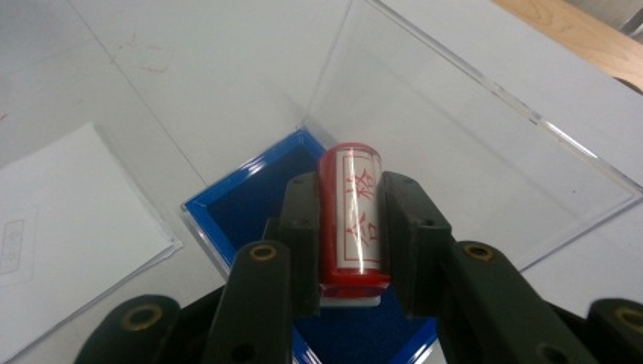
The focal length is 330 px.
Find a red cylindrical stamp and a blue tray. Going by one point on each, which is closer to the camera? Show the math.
Red cylindrical stamp: pixel (354, 276), depth: about 8.4 cm
Blue tray: pixel (351, 335), depth: about 15.1 cm
Compare the depths: 8.4 < 15.1
Closer to the camera: red cylindrical stamp
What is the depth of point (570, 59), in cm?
27.0
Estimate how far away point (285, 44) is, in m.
0.26
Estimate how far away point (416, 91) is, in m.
0.20
